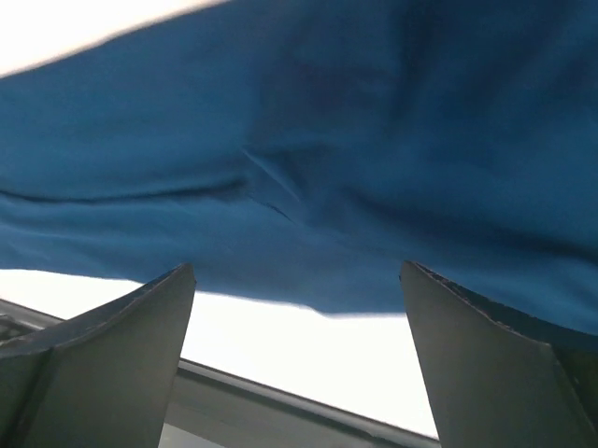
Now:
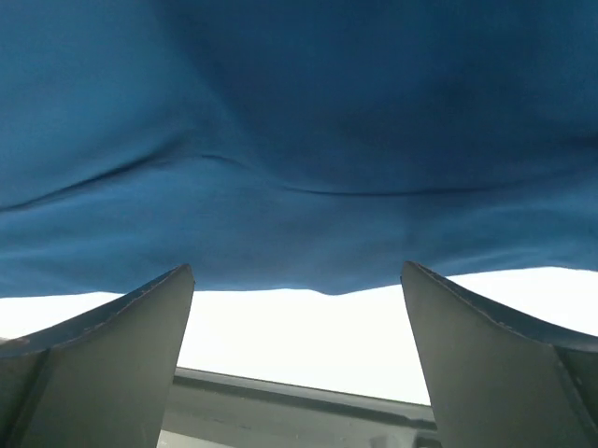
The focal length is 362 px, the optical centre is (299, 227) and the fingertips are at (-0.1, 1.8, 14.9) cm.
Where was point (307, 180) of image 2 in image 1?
[328, 229]
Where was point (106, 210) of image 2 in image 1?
[160, 219]
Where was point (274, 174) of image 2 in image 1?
[303, 220]
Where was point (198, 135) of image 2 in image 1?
[251, 183]
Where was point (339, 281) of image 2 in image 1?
[335, 304]
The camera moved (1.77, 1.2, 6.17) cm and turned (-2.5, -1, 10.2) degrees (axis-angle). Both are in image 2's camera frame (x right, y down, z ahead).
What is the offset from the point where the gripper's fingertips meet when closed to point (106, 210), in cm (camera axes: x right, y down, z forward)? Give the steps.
Match in image 1: (160, 219)
Lens distortion: small
With the camera's turn undone = (160, 219) rotated by (2.5, 1, -10.2) degrees = (166, 227)
Disparity in x = 166 - 106 = 60 px
Pixels from centre = 166 - 299 = -133 px
Depth = (focal length · move right - pixels from centre · move ahead) / disparity = (362 · 1.77 - (-133) · 6.17) / 60 = (640.74 - (-820.61)) / 60 = 1461.35 / 60 = 24.4 cm
Right of the camera ≈ -13.2 cm
Down from the camera ≈ -1.2 cm
From the fingertips = (right, down, depth) - fingertips = (-13.2, -1.2, 24.4) - (-0.1, 1.8, 14.9) = (-13.1, -3.0, 9.5) cm
Would closing now pinch that exact spot? no
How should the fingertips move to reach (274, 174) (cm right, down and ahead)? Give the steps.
Match in image 1: (303, 220)
Lens distortion: small
With the camera's turn undone = (303, 220) rotated by (2.5, 1, -10.2) degrees = (307, 203)
Disparity in x = 307 - 274 = 33 px
Pixels from centre = 307 - 299 = 8 px
Depth = (focal length · move right - pixels from centre · move ahead) / disparity = (362 · 1.77 - 8 · 6.17) / 33 = (640.74 - 49.36) / 33 = 591.38 / 33 = 17.9 cm
Right of the camera = (x - centre x) · depth / focal length = (274 - 299) · 17.9 / 362 = -1.2 cm
Down from the camera = (y - centre y) · depth / focal length = (174 - 227) · 17.9 / 362 = -2.6 cm
From the fingertips = (right, down, depth) - fingertips = (-1.2, -2.6, 17.9) - (-0.1, 1.8, 14.9) = (-1.1, -4.4, 3.0) cm
Would closing now pinch that exact spot? no
